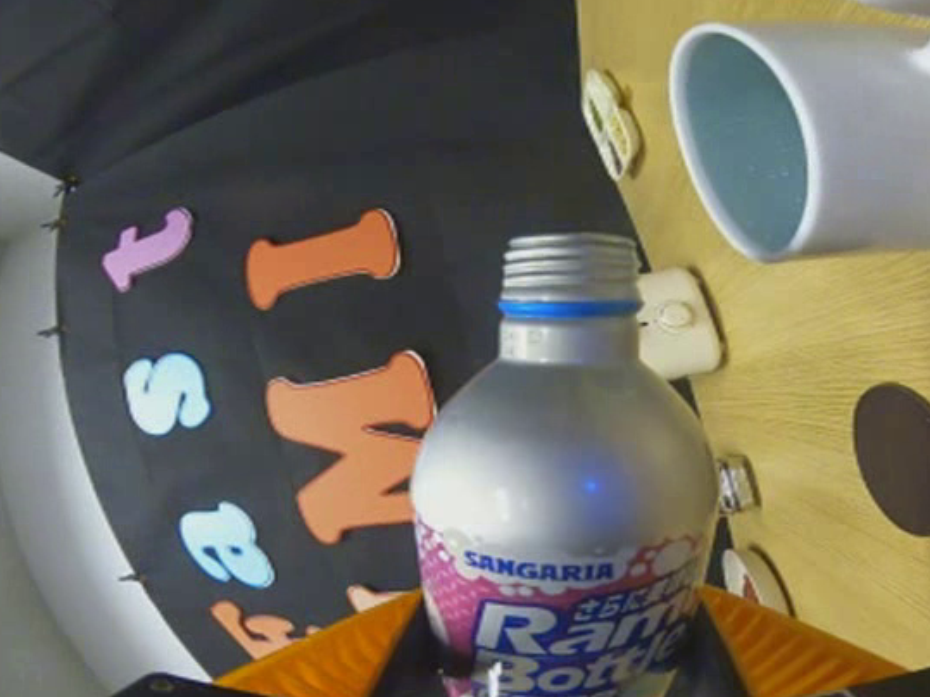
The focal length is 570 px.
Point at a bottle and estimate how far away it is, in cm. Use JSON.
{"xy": [561, 478], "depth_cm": 9.4}
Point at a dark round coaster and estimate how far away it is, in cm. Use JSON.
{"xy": [906, 444], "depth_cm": 24.9}
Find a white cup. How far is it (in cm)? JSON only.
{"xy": [875, 137], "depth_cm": 9.6}
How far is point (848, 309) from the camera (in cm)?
27.2
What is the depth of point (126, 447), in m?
0.942
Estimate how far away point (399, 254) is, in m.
0.889
